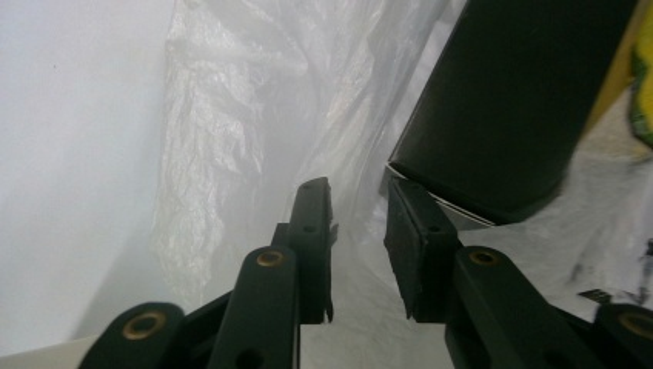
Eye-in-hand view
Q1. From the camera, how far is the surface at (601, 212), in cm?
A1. around 10.0 cm

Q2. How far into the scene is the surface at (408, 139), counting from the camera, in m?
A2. around 0.109 m

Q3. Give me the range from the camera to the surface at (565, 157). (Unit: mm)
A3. around 103 mm

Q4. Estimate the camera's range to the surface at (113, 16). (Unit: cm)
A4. around 18.9 cm

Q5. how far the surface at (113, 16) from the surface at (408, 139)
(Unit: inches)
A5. around 7.4 in

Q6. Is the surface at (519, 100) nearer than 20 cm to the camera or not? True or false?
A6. true

